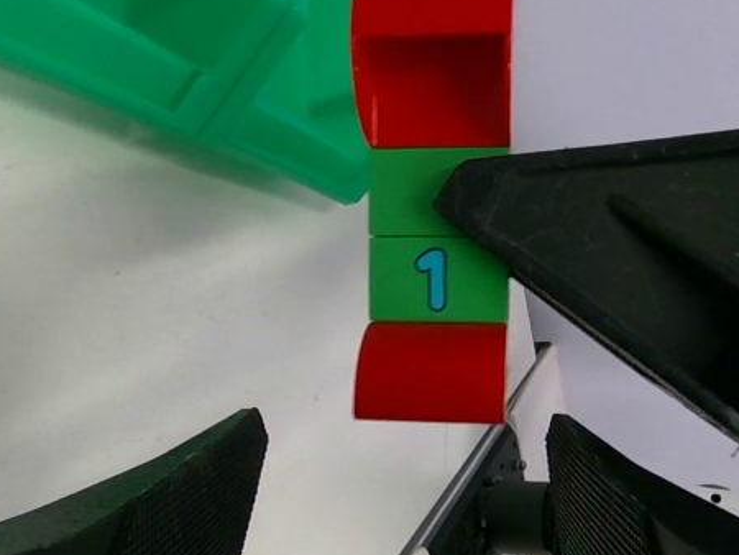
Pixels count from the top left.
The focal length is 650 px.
<question>Looking at the green brick at pixel (426, 278), how wide is it?</question>
<answer>approx. 1.7 centimeters</answer>
<question>Between the red lego at pixel (431, 22) and the green brick at pixel (426, 278), what's the distance?</question>
<answer>approx. 4.8 centimeters</answer>
<question>The green brick at pixel (426, 278) length?</question>
<answer>approx. 2.8 centimeters</answer>
